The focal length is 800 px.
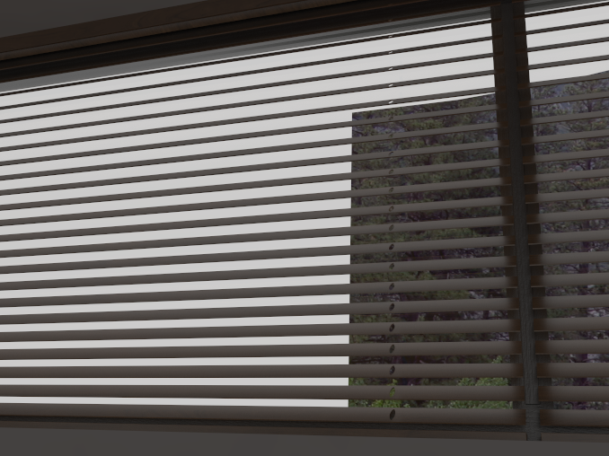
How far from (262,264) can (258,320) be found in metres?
0.11

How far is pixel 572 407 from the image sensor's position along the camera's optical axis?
1265 mm

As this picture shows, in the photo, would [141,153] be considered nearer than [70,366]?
No

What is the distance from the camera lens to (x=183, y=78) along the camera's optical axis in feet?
5.57

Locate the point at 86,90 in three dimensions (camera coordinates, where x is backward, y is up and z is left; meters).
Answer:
(-1.77, 0.31, 0.49)

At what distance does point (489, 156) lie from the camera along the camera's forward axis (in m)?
1.44

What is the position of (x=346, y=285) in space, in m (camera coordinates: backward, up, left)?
(-1.39, -0.10, -0.07)

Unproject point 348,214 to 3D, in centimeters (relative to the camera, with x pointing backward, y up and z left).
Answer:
(-141, 2, -8)

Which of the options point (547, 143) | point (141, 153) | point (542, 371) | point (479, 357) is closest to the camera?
point (542, 371)

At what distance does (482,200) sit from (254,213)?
0.43 metres

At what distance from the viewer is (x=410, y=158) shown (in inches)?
58.4

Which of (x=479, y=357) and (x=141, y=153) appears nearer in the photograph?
(x=479, y=357)

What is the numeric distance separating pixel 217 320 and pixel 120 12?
0.71 m

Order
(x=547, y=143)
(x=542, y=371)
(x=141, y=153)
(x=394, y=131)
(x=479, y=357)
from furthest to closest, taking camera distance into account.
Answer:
(x=141, y=153), (x=394, y=131), (x=547, y=143), (x=479, y=357), (x=542, y=371)

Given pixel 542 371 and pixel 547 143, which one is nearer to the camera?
pixel 542 371

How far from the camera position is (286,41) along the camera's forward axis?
1653mm

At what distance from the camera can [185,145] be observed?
164 centimetres

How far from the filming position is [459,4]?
5.06 feet

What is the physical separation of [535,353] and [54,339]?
0.86m

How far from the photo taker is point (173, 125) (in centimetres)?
167

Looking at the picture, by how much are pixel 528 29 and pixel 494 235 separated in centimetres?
41

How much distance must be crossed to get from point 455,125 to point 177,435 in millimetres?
768

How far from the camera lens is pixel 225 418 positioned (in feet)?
4.39
